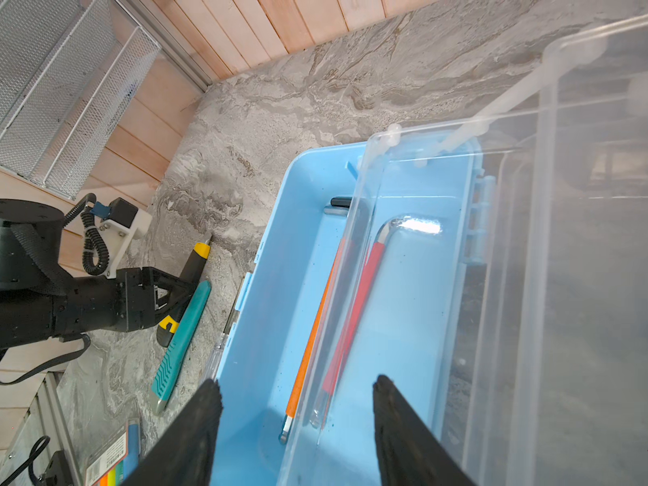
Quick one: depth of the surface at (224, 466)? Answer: ~20.5 cm.
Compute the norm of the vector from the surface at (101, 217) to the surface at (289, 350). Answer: ~25.5 cm.
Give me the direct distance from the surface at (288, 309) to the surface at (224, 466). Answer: ~12.5 cm.
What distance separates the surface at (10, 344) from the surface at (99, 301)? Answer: ~7.1 cm.
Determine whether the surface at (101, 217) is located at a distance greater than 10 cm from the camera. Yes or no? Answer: Yes.
